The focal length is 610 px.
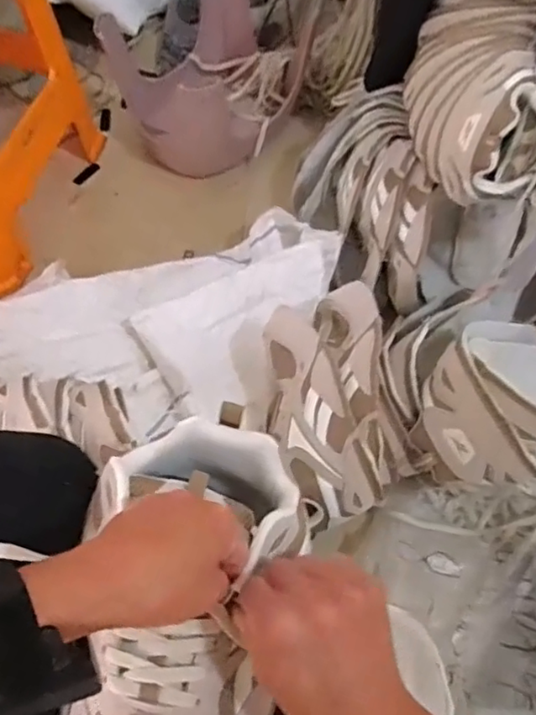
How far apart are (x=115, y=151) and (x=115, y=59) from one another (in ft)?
0.433

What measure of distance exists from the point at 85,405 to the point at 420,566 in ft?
1.473

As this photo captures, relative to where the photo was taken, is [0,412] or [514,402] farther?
[514,402]

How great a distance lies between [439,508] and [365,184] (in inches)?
17.69

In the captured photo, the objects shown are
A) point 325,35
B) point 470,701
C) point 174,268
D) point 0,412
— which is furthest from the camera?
point 325,35

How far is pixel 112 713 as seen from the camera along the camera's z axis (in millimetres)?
294

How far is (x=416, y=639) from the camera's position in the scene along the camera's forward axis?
0.629 meters

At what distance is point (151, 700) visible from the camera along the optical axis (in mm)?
298

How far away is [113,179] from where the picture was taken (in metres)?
1.049

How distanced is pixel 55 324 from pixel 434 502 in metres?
0.537

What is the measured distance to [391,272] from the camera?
85.7 centimetres

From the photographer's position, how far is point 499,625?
0.688 m

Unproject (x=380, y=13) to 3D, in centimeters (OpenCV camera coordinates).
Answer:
(16.2, -50.3, 100.6)

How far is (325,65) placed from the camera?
1.097m

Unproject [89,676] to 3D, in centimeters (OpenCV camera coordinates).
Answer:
(-8.4, 15.1, 26.3)

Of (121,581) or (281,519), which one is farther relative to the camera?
(281,519)

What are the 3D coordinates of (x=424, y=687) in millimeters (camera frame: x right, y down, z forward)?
(166, 348, 608)

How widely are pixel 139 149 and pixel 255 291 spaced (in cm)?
41.6

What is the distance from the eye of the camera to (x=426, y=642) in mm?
626

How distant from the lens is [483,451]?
0.636 m

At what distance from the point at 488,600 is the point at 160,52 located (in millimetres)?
1087

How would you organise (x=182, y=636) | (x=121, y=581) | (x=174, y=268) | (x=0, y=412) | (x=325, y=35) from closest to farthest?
(x=121, y=581)
(x=182, y=636)
(x=0, y=412)
(x=174, y=268)
(x=325, y=35)

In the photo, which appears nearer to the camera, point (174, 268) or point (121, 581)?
point (121, 581)
